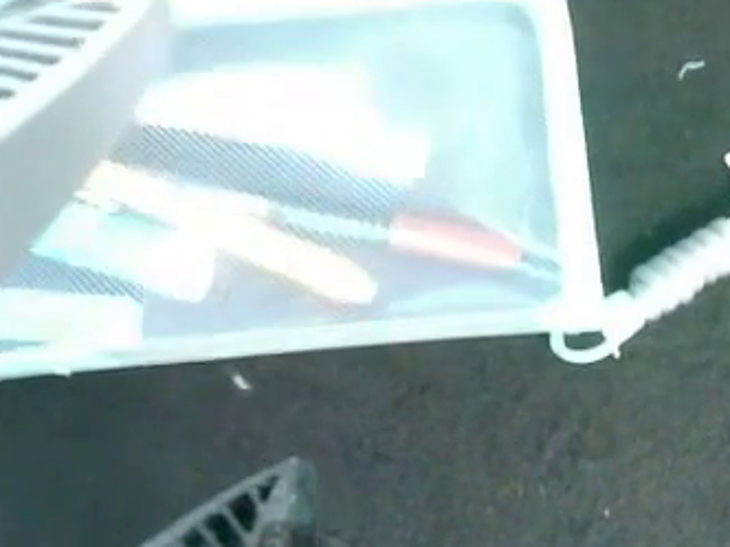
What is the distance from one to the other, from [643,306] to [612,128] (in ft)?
0.199

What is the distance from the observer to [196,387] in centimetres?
33.3

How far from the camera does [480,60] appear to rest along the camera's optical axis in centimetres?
34.1

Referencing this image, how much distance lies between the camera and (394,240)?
1.093 ft

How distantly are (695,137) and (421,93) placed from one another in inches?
3.56

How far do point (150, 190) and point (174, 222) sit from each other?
0.050 feet

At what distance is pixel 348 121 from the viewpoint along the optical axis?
13.55 inches

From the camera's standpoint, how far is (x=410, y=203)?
335 mm

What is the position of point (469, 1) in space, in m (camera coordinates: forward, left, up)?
(0.345, -0.035, 0.092)

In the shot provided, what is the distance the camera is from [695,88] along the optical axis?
1.087 feet

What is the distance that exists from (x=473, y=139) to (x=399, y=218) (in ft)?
0.119

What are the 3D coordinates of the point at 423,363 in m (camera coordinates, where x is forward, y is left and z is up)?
(0.324, -0.019, -0.029)

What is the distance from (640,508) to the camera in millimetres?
306

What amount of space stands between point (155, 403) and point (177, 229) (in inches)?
2.37

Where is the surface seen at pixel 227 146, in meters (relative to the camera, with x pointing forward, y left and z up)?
(0.349, 0.048, 0.044)

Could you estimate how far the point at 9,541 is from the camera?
13.05 inches

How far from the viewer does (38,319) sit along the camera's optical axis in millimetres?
345

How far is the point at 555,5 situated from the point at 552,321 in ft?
0.348
